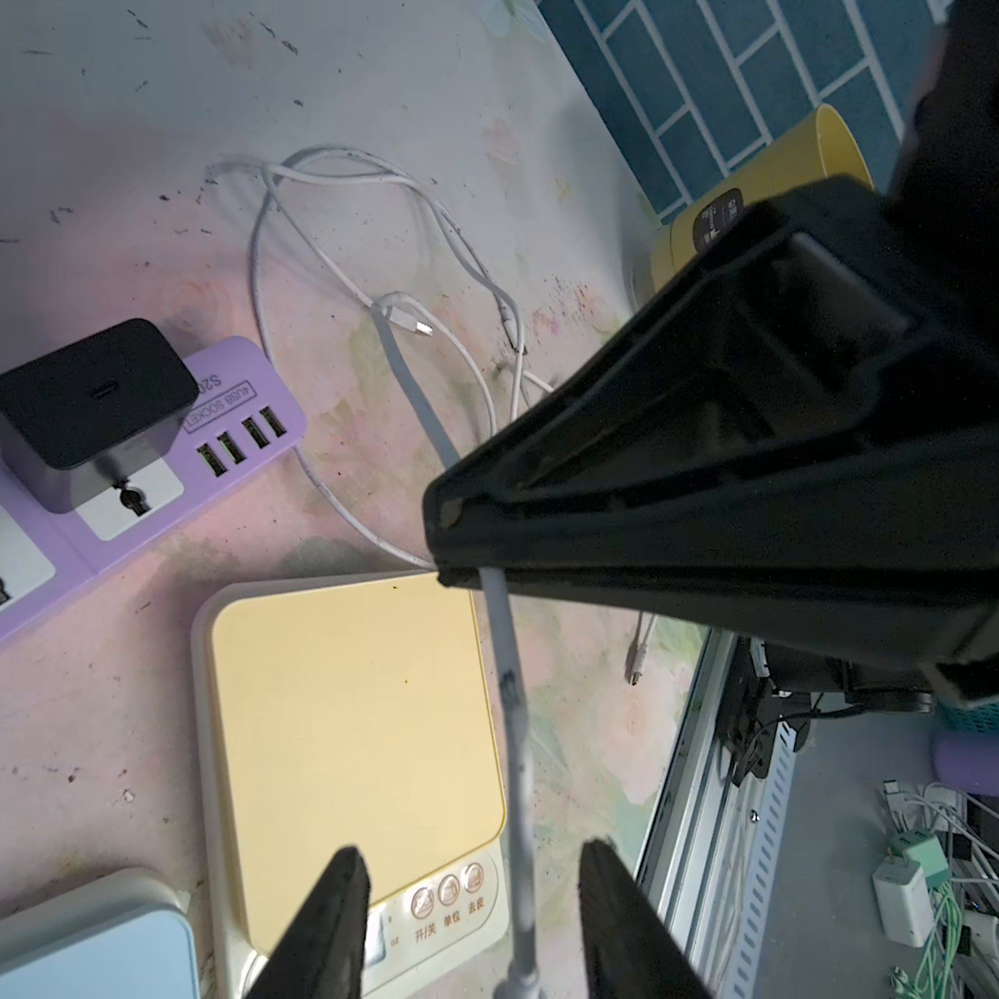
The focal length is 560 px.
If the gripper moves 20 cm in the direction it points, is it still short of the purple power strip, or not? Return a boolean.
false
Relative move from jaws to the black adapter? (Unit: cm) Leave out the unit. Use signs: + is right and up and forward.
(-10.6, 4.7, 9.3)
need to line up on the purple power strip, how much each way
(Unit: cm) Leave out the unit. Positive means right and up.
(-9.4, 3.4)
